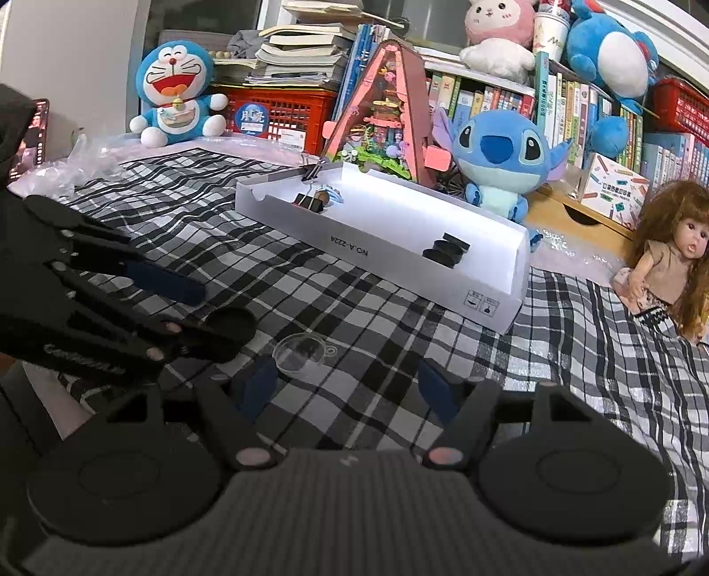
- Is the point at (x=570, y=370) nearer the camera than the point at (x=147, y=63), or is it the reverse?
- That's the point at (x=570, y=370).
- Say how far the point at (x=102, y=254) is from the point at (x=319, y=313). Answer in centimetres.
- I'd say 14.8cm.
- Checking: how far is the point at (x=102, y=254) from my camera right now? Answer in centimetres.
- Looks like 14.9cm.
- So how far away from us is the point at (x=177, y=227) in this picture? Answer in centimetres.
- About 28.6cm.
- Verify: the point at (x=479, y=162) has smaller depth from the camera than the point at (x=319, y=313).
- no
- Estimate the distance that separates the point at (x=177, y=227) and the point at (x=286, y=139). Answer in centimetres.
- Somewhere around 42.3cm.
